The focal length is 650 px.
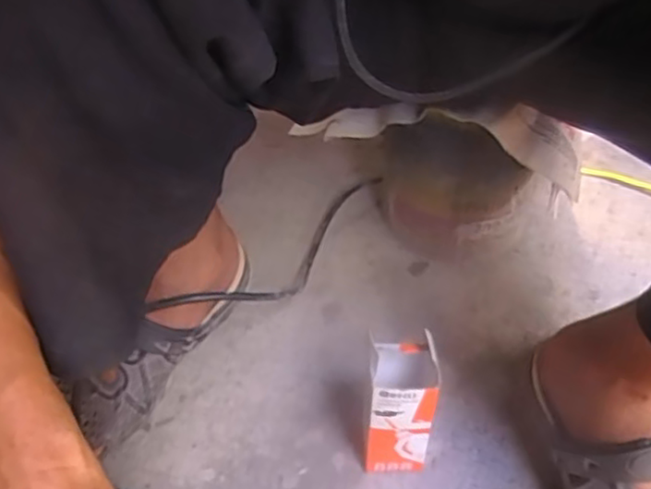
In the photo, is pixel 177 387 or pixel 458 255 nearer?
pixel 177 387

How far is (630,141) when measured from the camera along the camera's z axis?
14.76 inches

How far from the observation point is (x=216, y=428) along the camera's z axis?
55.6cm

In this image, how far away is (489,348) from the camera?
2.001 ft

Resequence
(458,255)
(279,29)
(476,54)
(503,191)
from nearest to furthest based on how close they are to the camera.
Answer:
(279,29), (476,54), (503,191), (458,255)

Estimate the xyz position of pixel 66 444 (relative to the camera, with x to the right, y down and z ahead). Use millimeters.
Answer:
(-114, 88, 286)

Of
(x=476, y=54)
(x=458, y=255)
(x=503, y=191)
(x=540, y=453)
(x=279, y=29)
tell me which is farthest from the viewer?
(x=458, y=255)

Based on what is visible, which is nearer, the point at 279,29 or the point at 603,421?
the point at 279,29

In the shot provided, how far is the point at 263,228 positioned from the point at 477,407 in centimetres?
31.9

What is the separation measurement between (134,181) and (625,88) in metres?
0.273

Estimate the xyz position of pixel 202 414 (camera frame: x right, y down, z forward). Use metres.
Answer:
(-0.107, 0.148, 0.565)

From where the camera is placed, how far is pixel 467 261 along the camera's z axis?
68.7cm

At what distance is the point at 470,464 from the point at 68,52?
0.442m

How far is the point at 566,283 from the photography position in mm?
659

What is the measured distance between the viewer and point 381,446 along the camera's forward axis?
0.492 metres

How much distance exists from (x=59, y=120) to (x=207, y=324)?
33.0 cm

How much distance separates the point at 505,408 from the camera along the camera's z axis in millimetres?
559

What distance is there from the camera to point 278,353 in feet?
1.987

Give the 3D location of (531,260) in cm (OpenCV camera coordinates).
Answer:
(21.7, 1.7, 68.4)

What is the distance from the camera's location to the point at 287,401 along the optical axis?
0.570 m

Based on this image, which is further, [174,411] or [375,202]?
[375,202]

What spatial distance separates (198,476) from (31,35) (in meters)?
0.402

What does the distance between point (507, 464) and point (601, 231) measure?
30.2cm
